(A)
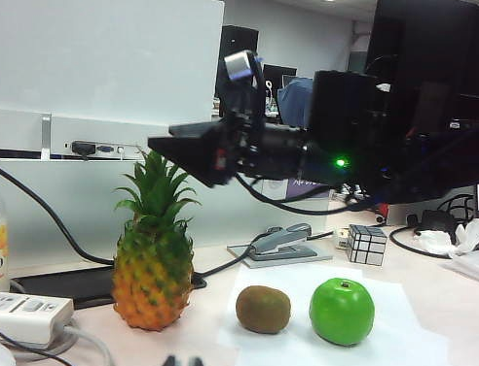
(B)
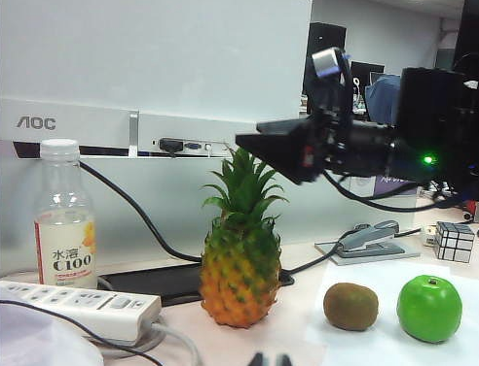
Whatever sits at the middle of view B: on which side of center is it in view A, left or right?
left
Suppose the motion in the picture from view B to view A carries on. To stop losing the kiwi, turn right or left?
left
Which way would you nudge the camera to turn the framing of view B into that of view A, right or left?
right
